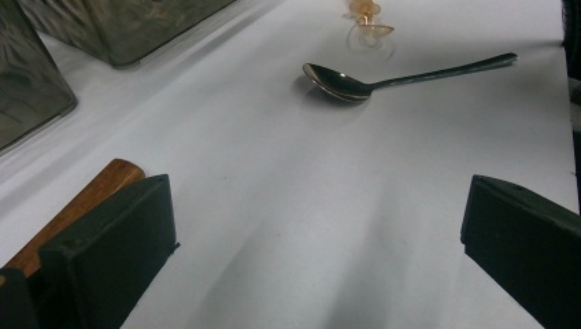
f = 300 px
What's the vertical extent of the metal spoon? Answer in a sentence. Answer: It's 1.9 centimetres tall.
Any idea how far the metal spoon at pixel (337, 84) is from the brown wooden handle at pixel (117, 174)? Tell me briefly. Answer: Straight line: 12.9 centimetres.
